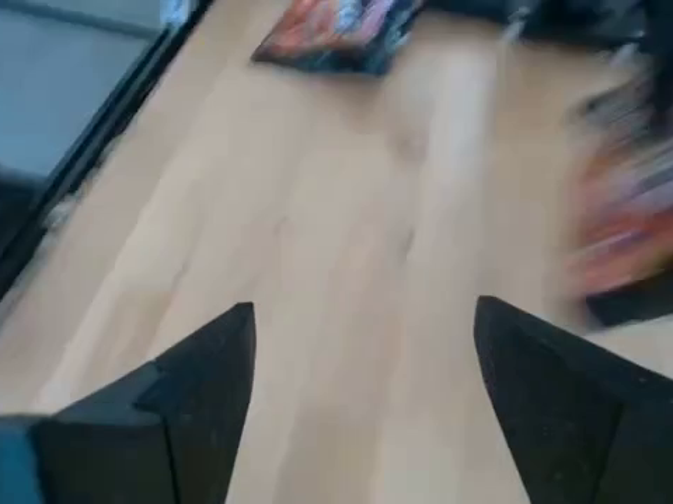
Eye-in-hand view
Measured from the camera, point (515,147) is 0.378 metres away.
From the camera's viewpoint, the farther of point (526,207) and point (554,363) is point (526,207).
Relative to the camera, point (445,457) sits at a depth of 0.250 metres.
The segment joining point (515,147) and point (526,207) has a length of 0.061 metres.
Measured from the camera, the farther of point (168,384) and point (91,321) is point (91,321).
